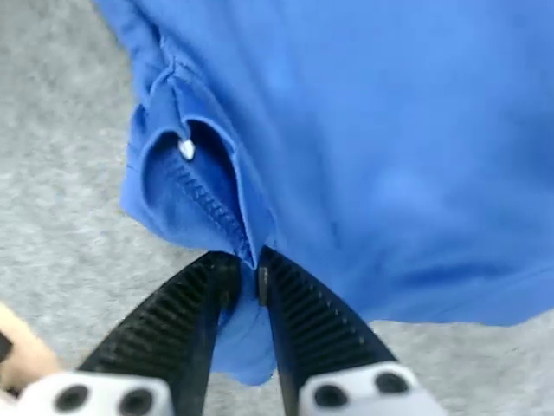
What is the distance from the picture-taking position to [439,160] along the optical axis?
0.496ft

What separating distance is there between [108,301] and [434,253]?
15.3 cm

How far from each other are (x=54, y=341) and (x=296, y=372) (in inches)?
6.88

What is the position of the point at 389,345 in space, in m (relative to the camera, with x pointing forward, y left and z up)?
(0.202, -0.060, -0.073)

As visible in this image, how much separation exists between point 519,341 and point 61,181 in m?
0.231

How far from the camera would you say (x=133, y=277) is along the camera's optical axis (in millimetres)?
188

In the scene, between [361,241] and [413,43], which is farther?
[361,241]

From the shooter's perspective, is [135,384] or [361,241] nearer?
[135,384]

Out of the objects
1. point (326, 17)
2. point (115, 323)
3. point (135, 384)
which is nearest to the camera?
point (135, 384)

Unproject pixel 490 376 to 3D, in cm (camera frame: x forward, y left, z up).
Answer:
(20.9, -11.6, -9.2)

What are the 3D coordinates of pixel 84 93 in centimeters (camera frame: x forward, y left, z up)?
(15.2, 7.2, 4.2)

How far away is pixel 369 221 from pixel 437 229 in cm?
2.8

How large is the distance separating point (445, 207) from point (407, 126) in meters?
0.038

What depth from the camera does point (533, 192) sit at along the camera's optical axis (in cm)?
15.4

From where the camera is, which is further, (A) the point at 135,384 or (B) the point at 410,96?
(B) the point at 410,96

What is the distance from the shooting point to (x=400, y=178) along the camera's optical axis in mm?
154

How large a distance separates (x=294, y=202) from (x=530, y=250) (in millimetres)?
97

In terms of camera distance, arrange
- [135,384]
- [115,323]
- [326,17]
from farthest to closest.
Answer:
[115,323] > [326,17] > [135,384]

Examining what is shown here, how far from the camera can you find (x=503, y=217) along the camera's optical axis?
158 millimetres

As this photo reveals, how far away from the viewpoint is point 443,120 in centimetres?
14.5

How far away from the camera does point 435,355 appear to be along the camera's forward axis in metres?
0.204

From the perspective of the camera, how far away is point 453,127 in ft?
0.480

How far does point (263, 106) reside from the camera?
0.473 ft
